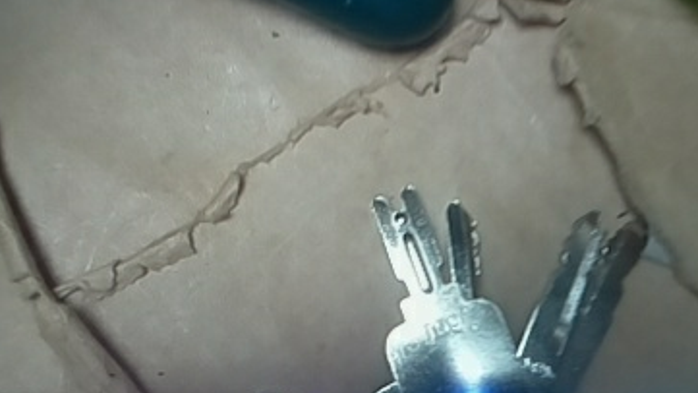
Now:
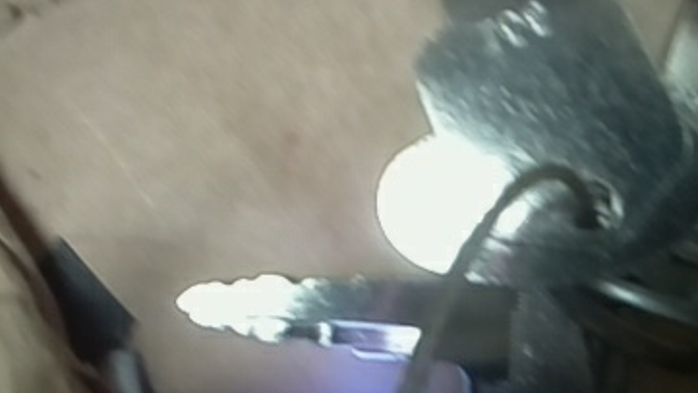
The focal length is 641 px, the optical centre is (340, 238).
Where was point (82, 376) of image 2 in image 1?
out of view
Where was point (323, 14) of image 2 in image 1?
[339, 272]
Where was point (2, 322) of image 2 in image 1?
out of view
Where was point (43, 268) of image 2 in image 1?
out of view
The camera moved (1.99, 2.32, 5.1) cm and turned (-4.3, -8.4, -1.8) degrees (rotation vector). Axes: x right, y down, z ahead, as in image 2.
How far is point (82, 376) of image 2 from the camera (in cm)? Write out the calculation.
Match in image 1: out of view, so can't triangulate
Estimated depth ≈ 6.9 cm
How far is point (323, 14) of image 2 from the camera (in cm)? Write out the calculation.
Match in image 1: (339, 272)
Lens distortion: small
Corrected for the turn = (339, 272) rotated by (4.3, 8.4, 1.8) degrees = (433, 225)
Disparity in y = 225 − 14 = 211 px
Pixels from centre = 225 − 238 = -13 px
Depth = (focal length × move down − pixels from centre × move ahead) / disparity = (641 × 2.32 − (-13) × 5.1) / 211 = (1487.12 − (-66.3)) / 211 = 1553.42 / 211 = 7.4 cm
